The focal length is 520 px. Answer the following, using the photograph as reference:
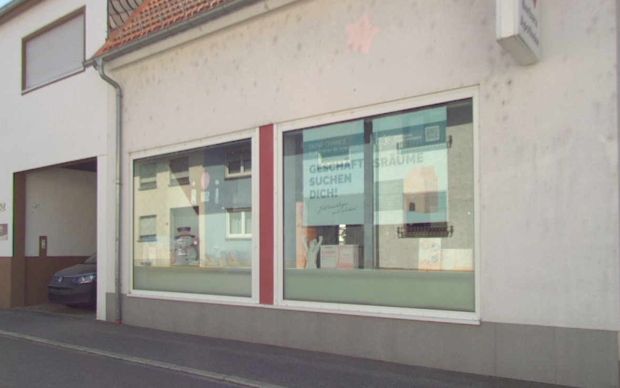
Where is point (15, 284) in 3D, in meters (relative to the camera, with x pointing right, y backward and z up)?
(-7.42, -12.33, -2.20)

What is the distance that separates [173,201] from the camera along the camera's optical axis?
33.5 feet

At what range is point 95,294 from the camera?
10.2 m

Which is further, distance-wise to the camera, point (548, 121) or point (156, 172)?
point (156, 172)

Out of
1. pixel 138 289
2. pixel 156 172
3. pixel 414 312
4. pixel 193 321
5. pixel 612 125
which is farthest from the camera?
pixel 156 172

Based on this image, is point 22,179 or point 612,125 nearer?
point 612,125

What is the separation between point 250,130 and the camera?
8425 millimetres

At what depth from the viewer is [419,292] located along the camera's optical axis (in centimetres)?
676

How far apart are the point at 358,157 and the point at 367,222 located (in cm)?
87

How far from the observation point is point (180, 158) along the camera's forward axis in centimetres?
1125

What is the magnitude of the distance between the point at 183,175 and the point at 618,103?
26.2ft

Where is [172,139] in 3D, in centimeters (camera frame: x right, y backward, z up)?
(-248, -933, 95)

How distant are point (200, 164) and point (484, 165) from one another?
693cm

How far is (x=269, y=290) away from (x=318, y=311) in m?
0.94

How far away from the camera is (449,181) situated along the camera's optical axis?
21.9 feet

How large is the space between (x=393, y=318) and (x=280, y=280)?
1.89 m

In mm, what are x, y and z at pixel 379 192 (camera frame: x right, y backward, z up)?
(914, -7153, 7)

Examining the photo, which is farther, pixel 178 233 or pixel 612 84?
pixel 178 233

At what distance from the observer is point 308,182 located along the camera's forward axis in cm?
779

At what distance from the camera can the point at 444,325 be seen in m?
6.44

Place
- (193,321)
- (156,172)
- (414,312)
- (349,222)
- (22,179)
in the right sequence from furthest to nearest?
(22,179) → (156,172) → (193,321) → (349,222) → (414,312)

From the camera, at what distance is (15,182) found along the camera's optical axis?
12.6 metres

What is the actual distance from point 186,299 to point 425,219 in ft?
14.6
